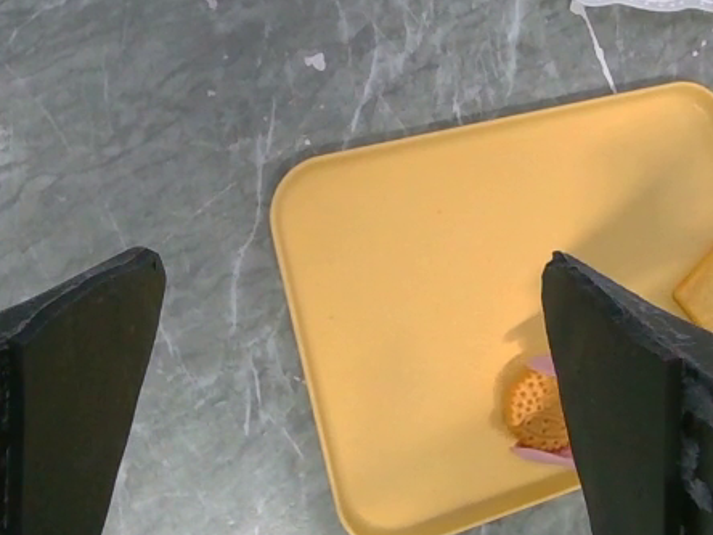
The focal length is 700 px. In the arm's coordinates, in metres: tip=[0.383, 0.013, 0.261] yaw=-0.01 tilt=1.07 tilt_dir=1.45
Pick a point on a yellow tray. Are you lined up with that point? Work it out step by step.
Yellow tray: at (423, 220)
Spot straight below the gripper: (273, 283)
Offset right in the picture ≈ 0.086 m
Offset up in the picture ≈ 0.038 m
Picture right, in the arm's axes = (cos(yaw), sin(yaw)) = (cos(-0.01), sin(-0.01)) = (1.000, -0.010)
Picture up, in the arm's axes = (-sin(yaw), cos(yaw)) = (0.010, 1.000)
Move = offset right × picture right + offset up × picture up = 0.086 × (1.000, -0.010) + 0.038 × (0.010, 1.000) = (0.086, 0.037) m
Goal = tip + move = (0.383, 0.013) + (0.086, 0.037) = (0.469, 0.050) m
Distance to move = √(0.086² + 0.037²) = 0.094 m
Lined up (within 0.02 m)? 0.094 ≥ 0.02, so no
